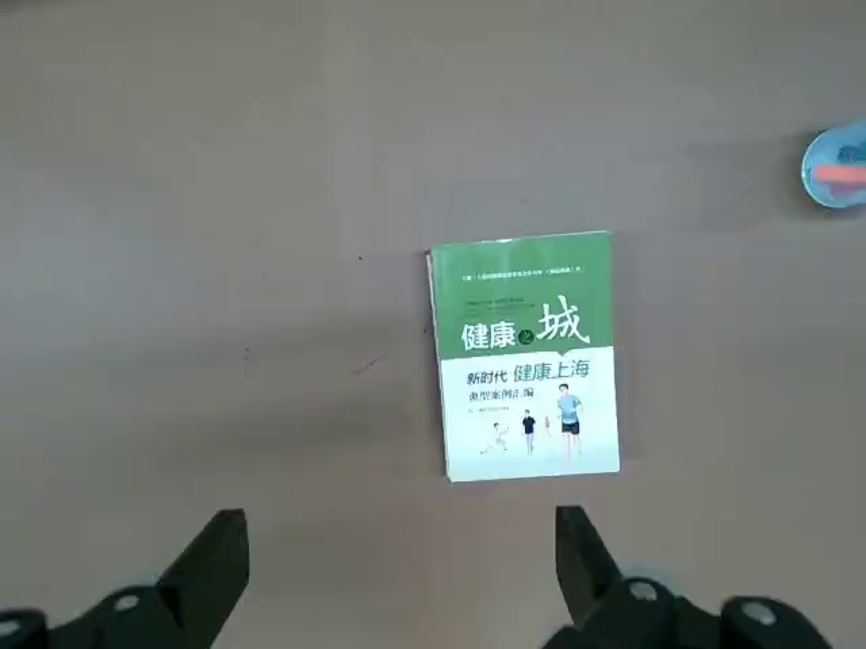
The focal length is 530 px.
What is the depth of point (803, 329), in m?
0.56
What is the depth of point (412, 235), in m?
0.55
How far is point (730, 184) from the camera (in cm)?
54.3
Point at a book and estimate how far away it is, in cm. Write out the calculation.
Position in the image: (521, 304)
Edge pixels: (518, 240), (532, 476)
Apparent size = √((532 - 518)² + (476 - 240)²) = 236 px
Real size ≈ 23.7 cm
Depth = focal length × real size / apparent size = 530 × 23.7 / 236 = 53.2 cm
